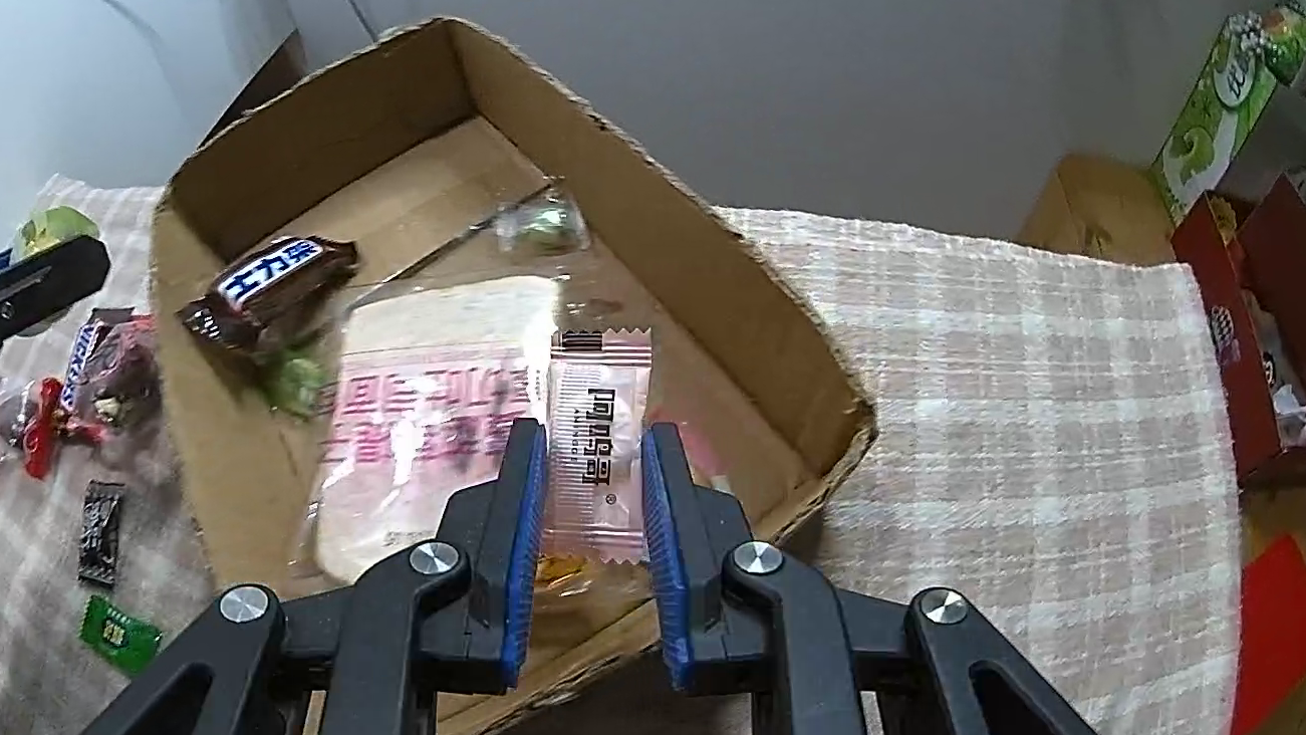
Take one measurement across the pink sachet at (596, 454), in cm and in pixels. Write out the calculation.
Real span ≈ 4.7 cm
Edge pixels: (593, 556), (600, 332)
Span in the image = √((600 - 593)² + (556 - 332)²) = 224 px
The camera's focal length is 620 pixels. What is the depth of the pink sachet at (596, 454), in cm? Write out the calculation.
Distance = focal length × real span / span in the image = 620 × 4.7 / 224 = 13.0 cm
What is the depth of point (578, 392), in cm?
12.7
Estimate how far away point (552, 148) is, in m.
0.25
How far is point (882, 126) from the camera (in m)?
0.62
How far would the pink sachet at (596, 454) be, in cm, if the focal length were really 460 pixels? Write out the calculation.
Distance = focal length × real span / span in the image = 460 × 4.7 / 224 = 9.7 cm
